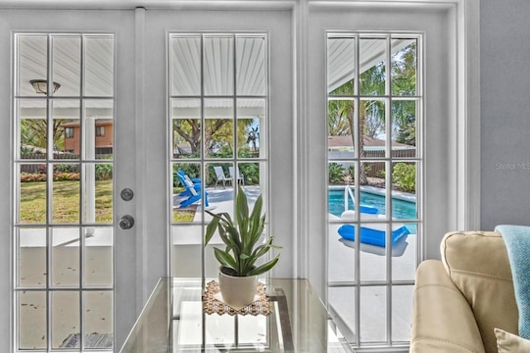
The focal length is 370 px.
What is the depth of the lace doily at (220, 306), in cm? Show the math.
Endpoints: (202, 297), (270, 300)
Real size ≈ 26.3 cm
Size in pixels = sqrt((270 - 202)^2 + (300 - 297)^2) = 68 px
Depth = focal length * real size / size in pixels = 370 * 26.3 / 68 = 143.1 cm
